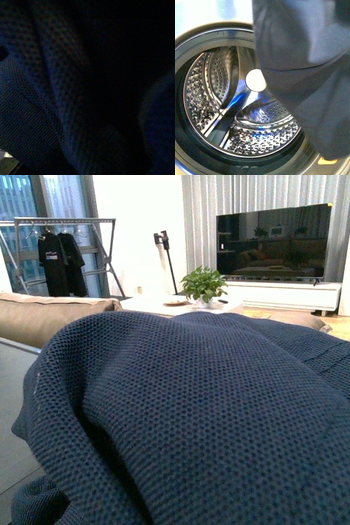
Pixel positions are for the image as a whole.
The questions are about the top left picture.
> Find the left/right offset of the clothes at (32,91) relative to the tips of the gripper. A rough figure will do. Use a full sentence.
The off-center distance of the clothes at (32,91) from the gripper centerline is 4 cm left.
